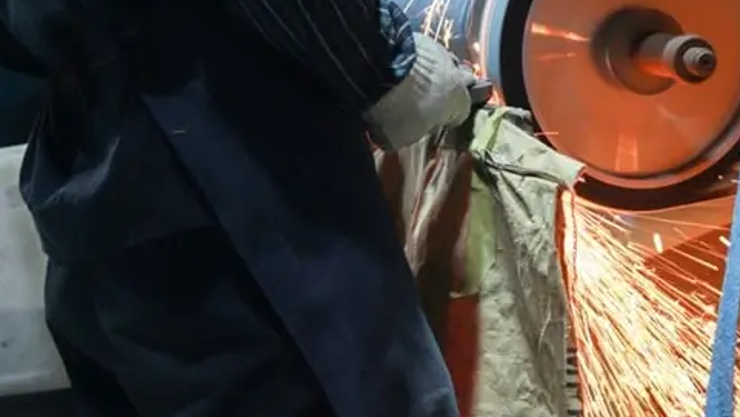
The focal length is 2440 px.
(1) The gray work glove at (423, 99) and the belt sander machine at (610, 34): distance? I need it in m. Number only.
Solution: 0.33
